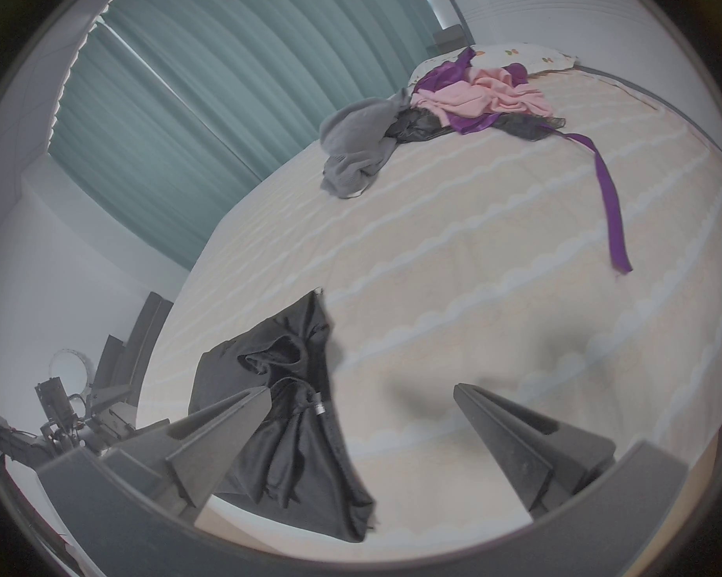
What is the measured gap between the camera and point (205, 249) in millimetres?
1009

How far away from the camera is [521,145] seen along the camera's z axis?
20.0cm

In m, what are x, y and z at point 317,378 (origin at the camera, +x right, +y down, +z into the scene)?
(-0.040, 0.084, 0.177)

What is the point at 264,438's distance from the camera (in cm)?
15.8

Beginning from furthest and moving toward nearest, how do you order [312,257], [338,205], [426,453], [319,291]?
[338,205] > [312,257] > [319,291] > [426,453]

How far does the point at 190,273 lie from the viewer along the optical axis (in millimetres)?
930

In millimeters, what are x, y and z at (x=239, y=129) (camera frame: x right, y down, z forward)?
(-864, -1143, 1075)

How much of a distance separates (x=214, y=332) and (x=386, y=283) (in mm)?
372

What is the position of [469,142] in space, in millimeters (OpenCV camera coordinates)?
(175, -236, 260)

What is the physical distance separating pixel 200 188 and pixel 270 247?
1.724 m

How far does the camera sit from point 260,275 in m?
0.364

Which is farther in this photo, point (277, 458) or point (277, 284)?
point (277, 284)

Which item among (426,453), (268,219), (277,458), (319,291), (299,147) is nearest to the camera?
(426,453)

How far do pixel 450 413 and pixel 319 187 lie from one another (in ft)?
1.618

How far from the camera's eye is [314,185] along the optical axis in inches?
18.98

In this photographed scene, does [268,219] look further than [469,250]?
Yes

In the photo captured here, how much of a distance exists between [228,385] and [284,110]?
160.3cm

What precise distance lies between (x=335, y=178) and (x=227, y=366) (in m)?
0.328

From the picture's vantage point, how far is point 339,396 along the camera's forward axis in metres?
0.163

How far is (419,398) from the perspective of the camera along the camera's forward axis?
0.132 meters

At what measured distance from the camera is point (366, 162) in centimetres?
31.6

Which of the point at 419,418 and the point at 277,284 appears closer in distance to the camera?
the point at 419,418

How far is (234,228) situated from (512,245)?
95.9cm
